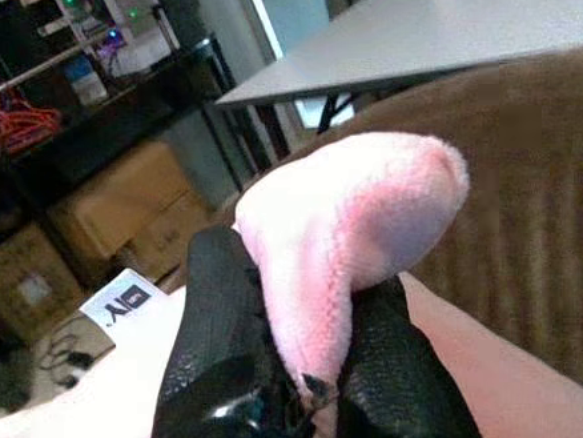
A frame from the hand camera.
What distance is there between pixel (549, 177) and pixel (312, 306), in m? ~0.515 metres
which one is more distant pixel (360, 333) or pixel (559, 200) pixel (559, 200)
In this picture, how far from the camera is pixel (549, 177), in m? ~0.520 metres
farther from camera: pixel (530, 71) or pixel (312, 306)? pixel (530, 71)
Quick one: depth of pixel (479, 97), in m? ~0.586 metres
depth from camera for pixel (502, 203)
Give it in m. ~0.548 metres
